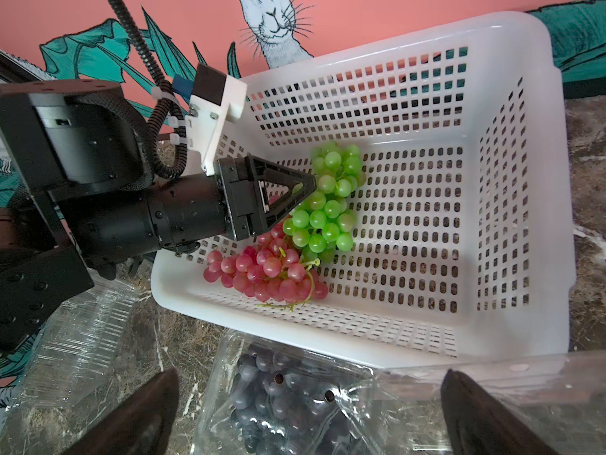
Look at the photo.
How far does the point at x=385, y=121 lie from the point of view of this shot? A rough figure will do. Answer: about 0.31 meters
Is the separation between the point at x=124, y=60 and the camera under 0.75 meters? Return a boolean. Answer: true
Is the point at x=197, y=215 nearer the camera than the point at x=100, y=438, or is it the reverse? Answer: the point at x=100, y=438
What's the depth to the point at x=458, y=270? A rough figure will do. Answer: about 0.26 meters
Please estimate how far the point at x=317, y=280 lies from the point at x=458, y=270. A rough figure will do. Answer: about 0.14 meters
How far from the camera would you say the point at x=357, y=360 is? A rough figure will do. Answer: about 0.18 meters
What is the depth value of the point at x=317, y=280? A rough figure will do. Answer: about 0.30 meters
